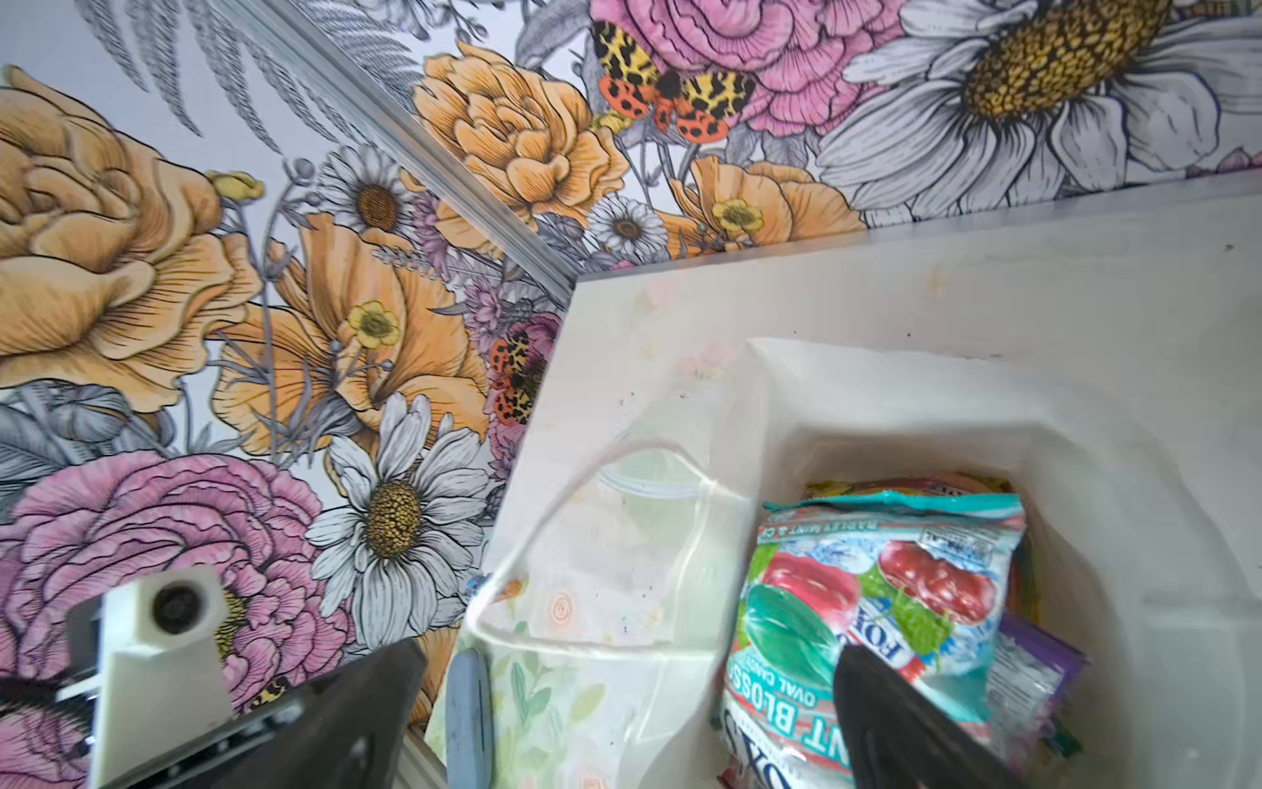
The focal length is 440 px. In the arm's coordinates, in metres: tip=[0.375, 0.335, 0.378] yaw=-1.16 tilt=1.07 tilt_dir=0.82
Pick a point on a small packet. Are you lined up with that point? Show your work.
Small packet: at (883, 568)
Where the gripper would land if it went straight down: (789, 661)
Gap right in the image: about 0.045 m
Gap up in the image: about 0.030 m
Image right, in the arm's axes = (cos(yaw), sin(yaw)) = (cos(-1.16), sin(-1.16)) = (0.399, -0.917)
Image up, in the arm's axes = (-sin(yaw), cos(yaw)) = (0.917, 0.399)
Move = gap right * image right + gap up * image up = 0.045 * (0.399, -0.917) + 0.030 * (0.917, 0.399) = (0.045, -0.029) m
Goal = tip + move = (0.375, 0.335) + (0.045, -0.029) = (0.420, 0.306) m
Distance to move = sqrt(0.045^2 + (-0.029)^2) = 0.054 m
Lined up (within 0.02 m)? 0.054 >= 0.02, so no
